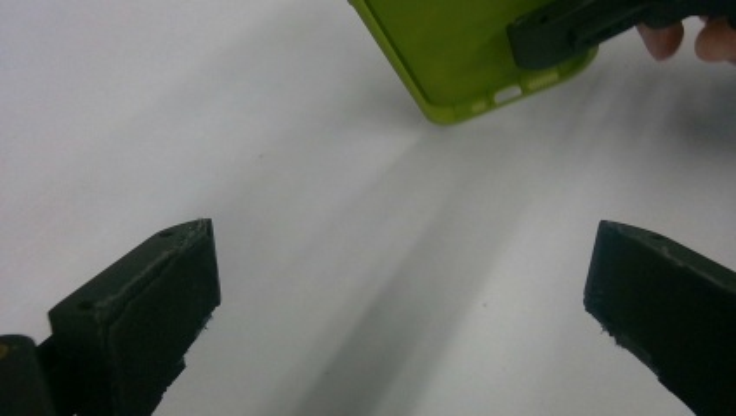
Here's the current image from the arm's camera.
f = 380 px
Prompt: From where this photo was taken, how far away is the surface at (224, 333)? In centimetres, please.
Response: 14.9

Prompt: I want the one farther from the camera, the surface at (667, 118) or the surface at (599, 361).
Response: surface at (667, 118)

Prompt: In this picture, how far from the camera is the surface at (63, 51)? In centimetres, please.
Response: 20.0

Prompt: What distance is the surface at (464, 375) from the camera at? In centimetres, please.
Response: 15.2

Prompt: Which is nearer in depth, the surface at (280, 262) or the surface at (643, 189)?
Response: surface at (280, 262)

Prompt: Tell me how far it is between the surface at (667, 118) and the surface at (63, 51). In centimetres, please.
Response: 34.0

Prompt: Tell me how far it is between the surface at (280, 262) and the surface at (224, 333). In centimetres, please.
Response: 3.5

